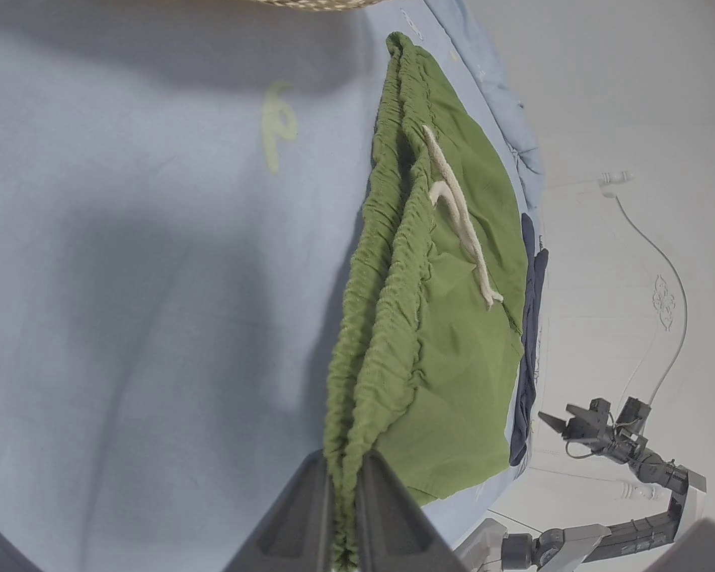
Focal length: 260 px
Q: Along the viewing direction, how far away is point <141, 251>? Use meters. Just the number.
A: 0.066
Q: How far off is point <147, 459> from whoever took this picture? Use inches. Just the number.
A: 2.2
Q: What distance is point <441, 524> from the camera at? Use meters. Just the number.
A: 0.217
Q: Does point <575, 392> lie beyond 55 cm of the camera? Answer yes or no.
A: Yes
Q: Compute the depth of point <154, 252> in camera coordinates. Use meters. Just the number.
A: 0.070
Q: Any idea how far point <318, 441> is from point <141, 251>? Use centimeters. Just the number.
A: 10.9
